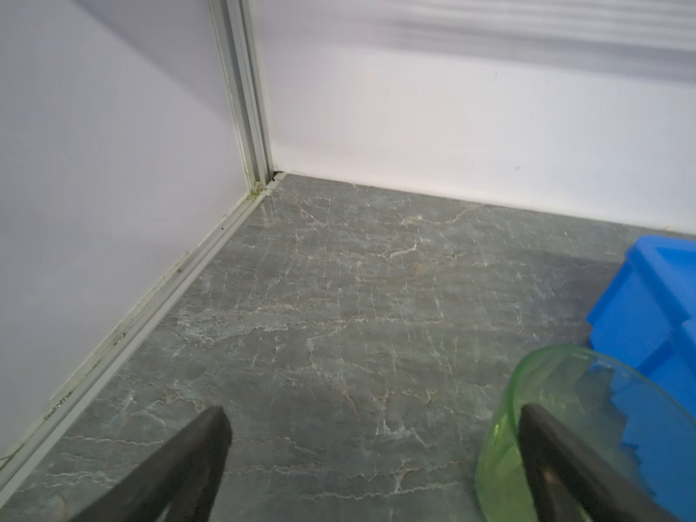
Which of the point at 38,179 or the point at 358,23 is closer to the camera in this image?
the point at 38,179

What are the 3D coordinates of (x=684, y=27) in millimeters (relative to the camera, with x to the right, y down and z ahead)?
(368, -239, 291)

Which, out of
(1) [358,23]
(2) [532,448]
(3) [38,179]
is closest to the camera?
(2) [532,448]

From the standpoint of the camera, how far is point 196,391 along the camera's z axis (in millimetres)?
228

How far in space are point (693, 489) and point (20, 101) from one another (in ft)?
1.342

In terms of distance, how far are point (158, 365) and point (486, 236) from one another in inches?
14.13

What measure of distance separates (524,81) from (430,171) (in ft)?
0.509

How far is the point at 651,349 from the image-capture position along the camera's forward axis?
0.175 meters

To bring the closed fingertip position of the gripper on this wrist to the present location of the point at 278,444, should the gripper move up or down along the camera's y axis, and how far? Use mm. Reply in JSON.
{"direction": "down", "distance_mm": 64}

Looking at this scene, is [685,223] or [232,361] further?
[685,223]

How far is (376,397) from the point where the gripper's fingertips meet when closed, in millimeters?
136

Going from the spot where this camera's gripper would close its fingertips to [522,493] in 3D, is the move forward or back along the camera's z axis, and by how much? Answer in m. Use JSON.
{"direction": "forward", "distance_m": 0.022}

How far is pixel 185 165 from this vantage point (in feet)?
1.177

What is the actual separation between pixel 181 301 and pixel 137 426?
0.104 m

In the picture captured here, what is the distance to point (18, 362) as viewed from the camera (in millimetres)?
229

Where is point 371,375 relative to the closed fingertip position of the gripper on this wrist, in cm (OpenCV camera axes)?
(1.4, 3.5, 13.9)

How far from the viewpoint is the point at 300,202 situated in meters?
0.413

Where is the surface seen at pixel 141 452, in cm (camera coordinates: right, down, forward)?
(-13.1, 11.5, 20.0)

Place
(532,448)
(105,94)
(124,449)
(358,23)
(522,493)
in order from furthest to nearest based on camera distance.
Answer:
(358,23)
(105,94)
(124,449)
(522,493)
(532,448)

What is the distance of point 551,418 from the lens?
0.084 meters

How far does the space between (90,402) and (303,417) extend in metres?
0.151

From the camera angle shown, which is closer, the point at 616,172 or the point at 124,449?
the point at 124,449

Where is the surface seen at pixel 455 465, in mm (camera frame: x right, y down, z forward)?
(71, 124, 189)

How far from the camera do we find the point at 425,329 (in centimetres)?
26.4

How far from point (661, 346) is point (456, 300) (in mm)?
147

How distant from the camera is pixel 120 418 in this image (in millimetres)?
215

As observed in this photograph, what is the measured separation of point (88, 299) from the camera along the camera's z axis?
270 mm
